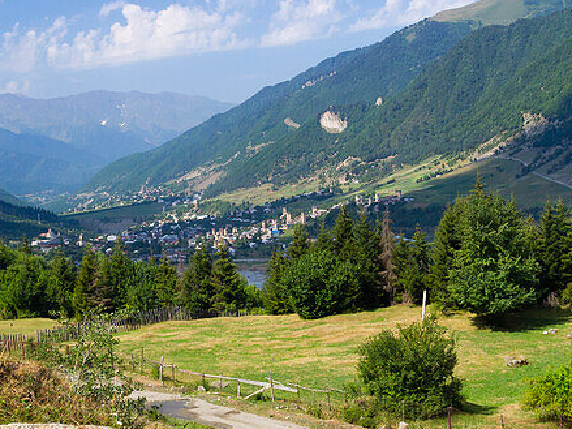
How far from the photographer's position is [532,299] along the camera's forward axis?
51179 mm

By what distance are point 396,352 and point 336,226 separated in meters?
49.1

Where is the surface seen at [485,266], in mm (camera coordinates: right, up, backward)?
(15670, -4195, -51121)

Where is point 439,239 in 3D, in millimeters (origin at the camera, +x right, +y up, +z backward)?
(16626, -2821, -70409)

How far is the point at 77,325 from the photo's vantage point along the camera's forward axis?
16.7 metres

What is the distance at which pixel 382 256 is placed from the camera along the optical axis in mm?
73804

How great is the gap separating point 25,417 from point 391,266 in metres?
64.5

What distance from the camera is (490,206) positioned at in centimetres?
5456

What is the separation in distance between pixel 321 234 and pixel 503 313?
29.3 meters

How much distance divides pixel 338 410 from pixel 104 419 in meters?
21.0

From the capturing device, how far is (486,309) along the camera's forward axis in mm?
50026

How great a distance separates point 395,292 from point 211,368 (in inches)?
1312

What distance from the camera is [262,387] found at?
3659 cm

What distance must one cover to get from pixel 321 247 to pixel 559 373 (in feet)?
168

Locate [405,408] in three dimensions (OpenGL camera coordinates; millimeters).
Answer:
(5346, -8673, -28806)

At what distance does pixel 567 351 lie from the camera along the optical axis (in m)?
41.8

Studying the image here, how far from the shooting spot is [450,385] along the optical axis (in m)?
29.9

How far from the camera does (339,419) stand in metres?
29.9

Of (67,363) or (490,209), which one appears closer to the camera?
(67,363)
